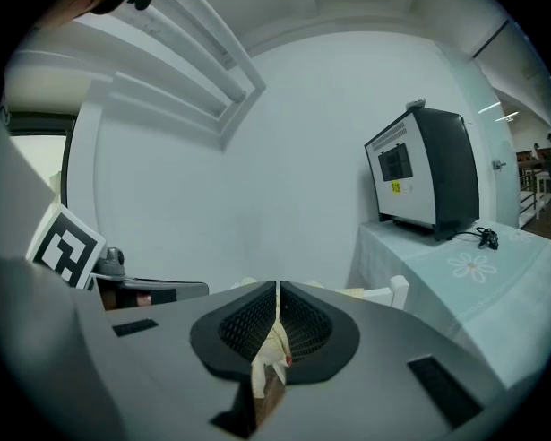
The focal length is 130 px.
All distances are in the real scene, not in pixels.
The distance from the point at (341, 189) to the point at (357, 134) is 16 inches.
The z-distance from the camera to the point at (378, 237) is 22 inches.
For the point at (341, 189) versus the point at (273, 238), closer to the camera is the point at (341, 189).
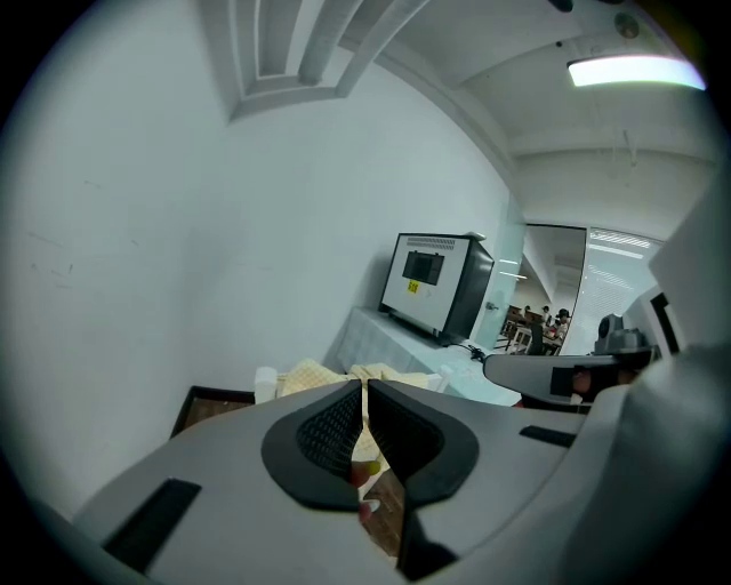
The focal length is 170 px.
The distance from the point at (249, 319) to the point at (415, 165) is 56 inches.
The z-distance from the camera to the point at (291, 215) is 31 inches.
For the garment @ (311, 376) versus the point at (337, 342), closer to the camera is the garment @ (311, 376).
